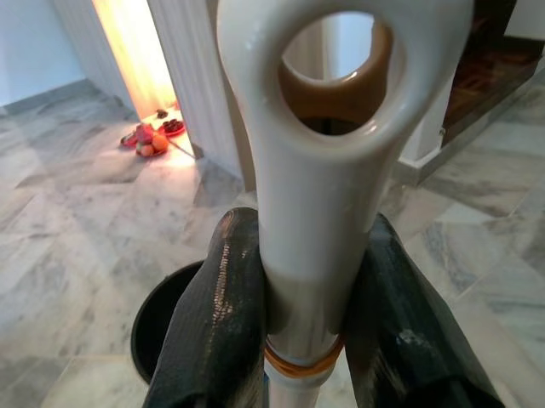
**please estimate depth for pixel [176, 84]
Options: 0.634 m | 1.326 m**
1.326 m

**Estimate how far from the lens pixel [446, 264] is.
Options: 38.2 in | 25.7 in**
38.2 in

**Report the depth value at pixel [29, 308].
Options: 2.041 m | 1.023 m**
1.023 m

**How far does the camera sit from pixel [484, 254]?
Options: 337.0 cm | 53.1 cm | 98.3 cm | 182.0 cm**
98.3 cm

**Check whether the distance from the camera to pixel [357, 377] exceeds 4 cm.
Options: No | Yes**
Yes

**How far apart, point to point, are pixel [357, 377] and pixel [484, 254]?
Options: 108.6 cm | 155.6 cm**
108.6 cm

